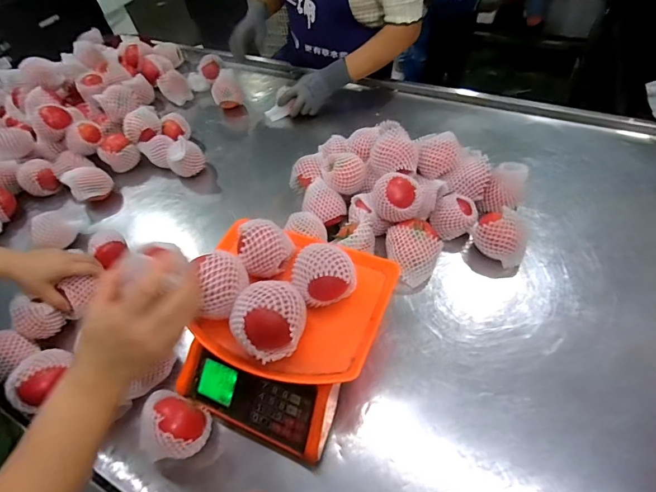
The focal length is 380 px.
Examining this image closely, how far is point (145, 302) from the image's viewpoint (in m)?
0.341

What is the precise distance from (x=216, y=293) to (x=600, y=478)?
1.782 feet

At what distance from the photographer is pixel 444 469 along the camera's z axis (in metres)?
0.491

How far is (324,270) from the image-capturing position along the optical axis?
48.2 centimetres

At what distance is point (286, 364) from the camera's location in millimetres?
483

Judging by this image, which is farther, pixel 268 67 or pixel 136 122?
pixel 268 67

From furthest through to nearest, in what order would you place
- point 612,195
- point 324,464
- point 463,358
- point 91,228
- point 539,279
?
point 91,228, point 612,195, point 539,279, point 463,358, point 324,464

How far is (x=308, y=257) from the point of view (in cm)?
49.5

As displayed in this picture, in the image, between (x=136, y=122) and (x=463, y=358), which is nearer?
(x=463, y=358)

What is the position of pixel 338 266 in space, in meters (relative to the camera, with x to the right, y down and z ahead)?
(0.013, 0.027, 0.490)

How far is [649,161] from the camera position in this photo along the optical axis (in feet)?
2.581

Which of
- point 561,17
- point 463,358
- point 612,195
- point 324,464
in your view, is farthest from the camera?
point 561,17

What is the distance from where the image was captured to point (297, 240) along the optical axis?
0.592 m

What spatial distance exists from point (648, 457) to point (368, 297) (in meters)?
0.411

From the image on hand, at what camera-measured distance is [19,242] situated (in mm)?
866

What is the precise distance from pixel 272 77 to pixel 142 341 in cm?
96.3

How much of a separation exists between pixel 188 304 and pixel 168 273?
38mm

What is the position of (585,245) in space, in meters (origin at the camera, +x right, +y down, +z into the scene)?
(0.471, -0.002, 0.689)

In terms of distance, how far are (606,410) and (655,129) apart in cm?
65.1

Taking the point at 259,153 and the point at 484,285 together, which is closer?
the point at 484,285

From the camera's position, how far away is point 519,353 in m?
0.585

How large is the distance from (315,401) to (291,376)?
4.8 cm

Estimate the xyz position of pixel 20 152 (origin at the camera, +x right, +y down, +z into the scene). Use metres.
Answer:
(-0.735, -0.223, 0.899)
